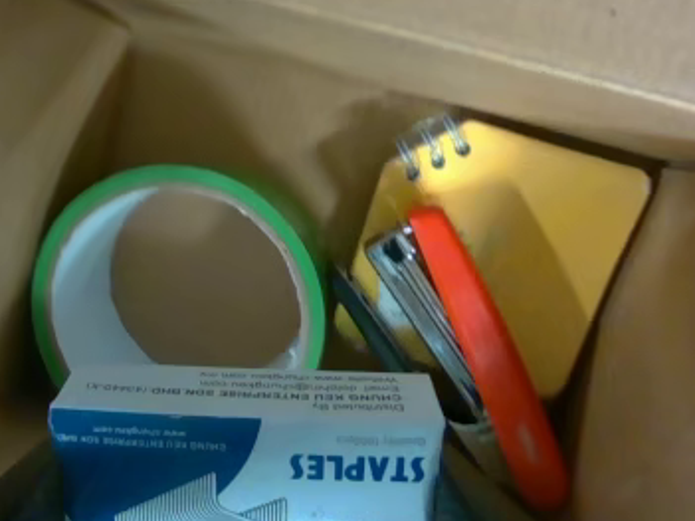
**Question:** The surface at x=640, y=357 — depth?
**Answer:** approx. 199 millimetres

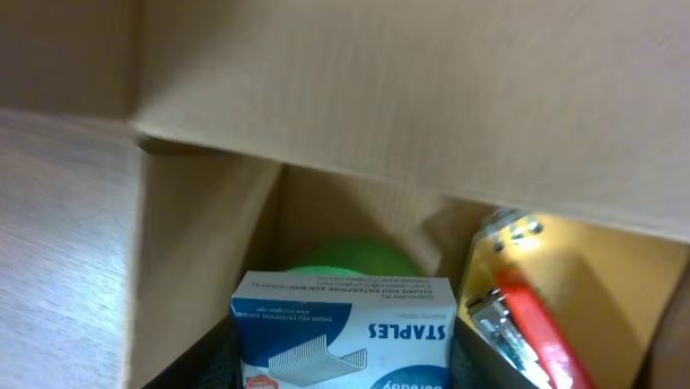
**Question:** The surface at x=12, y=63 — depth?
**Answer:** approx. 217 millimetres

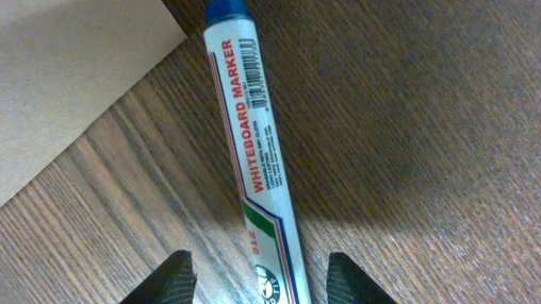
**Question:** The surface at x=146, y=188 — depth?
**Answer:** approx. 116 millimetres

